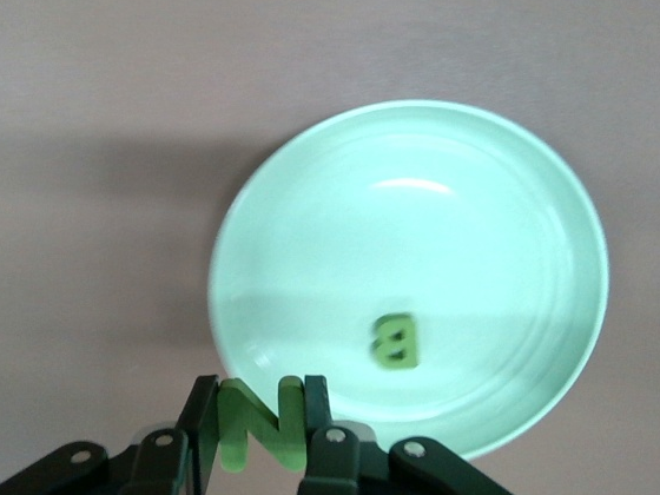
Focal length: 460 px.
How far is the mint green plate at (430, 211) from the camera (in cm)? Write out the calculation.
Physical span: about 19.3 cm
Edge pixels: (231, 208), (596, 335)
Apparent span = sqrt((596 - 231)^2 + (335 - 208)^2) = 386 px
Distance = focal length * physical span / apparent span = 460 * 19.3 / 386 = 23.0 cm
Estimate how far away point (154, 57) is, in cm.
23.3
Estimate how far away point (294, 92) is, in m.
0.234
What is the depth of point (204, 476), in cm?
12.9
